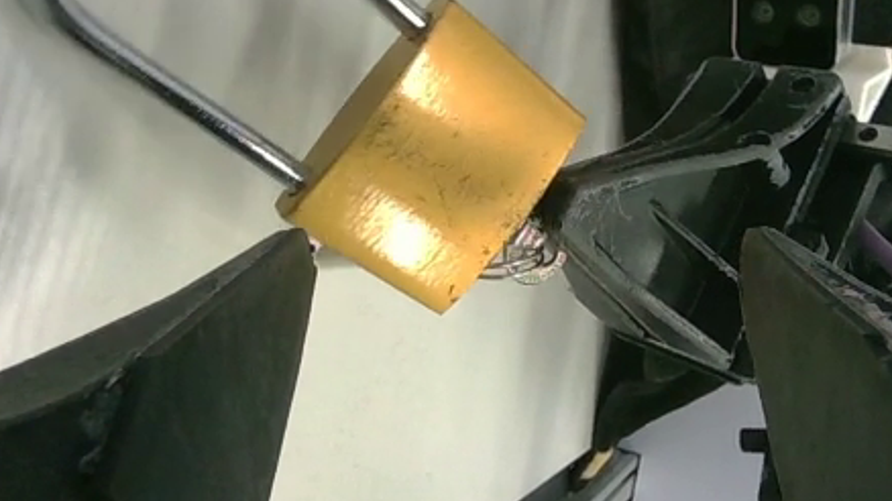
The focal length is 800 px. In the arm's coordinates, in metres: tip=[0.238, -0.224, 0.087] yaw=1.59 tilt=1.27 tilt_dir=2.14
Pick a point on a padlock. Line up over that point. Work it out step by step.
Padlock: pixel (434, 165)
Where the gripper would land: (376, 223)
Gap right in the image ≈ 0.010 m
Gap up in the image ≈ 0.010 m
Image right, in the arm's axes = (cos(yaw), sin(yaw)) = (cos(1.59), sin(1.59)) = (-0.019, 1.000)
Image up, in the arm's axes = (-sin(yaw), cos(yaw)) = (-1.000, -0.019)
Move = gap right · image right + gap up · image up = 0.010 · (-0.019, 1.000) + 0.010 · (-1.000, -0.019) = (-0.010, 0.010) m
Target = tip + move = (0.238, -0.224) + (-0.010, 0.010) = (0.228, -0.214) m
Distance to move = √((-0.010)² + 0.010²) = 0.014 m
Already lined up (within 0.02 m)? 0.014 < 0.02, so yes
